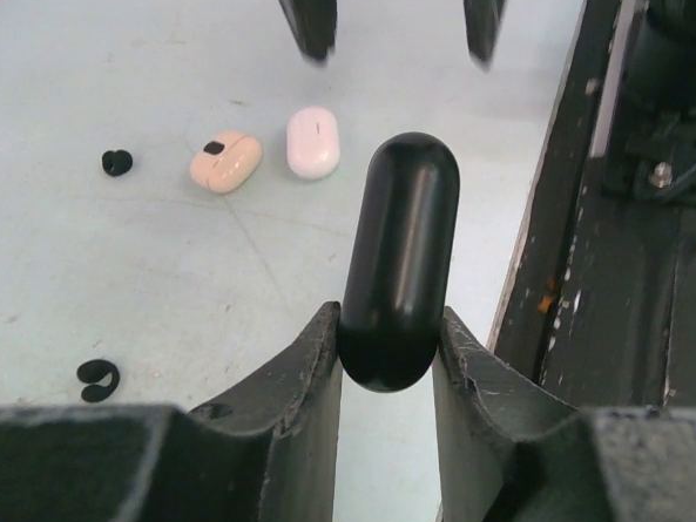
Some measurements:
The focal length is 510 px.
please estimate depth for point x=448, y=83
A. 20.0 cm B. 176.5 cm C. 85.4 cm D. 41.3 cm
D.

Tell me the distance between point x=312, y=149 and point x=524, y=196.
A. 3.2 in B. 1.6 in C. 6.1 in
C.

